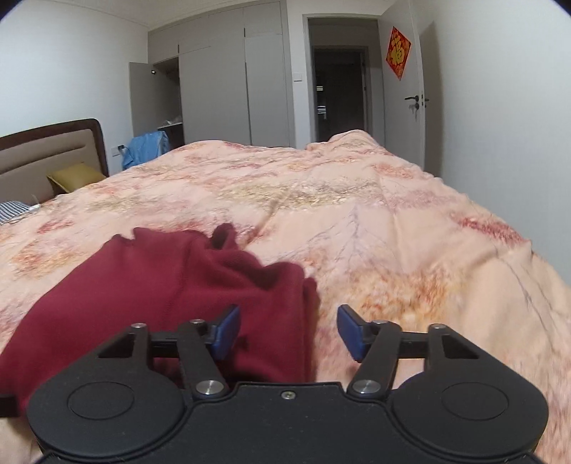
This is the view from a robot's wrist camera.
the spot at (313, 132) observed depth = 108.2 inches
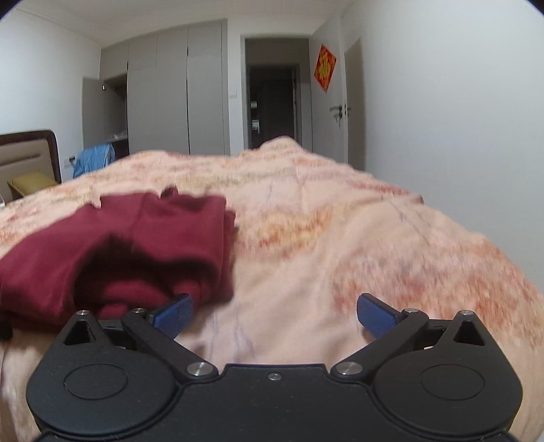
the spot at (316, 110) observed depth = 106.4 inches
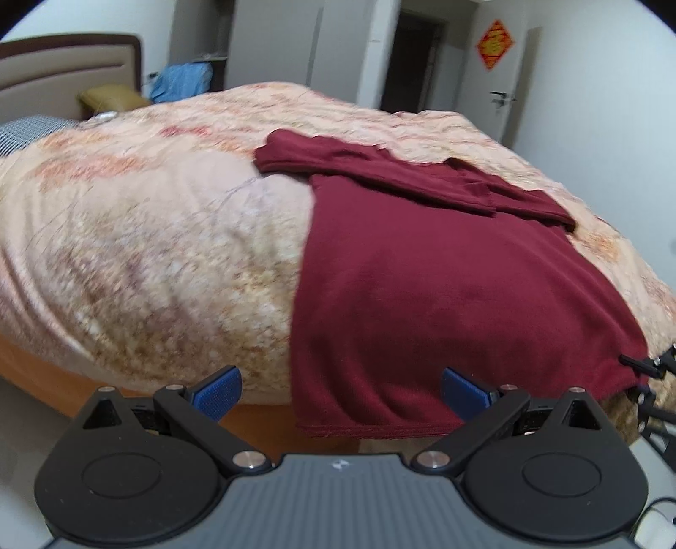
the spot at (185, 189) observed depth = 11.4 inches
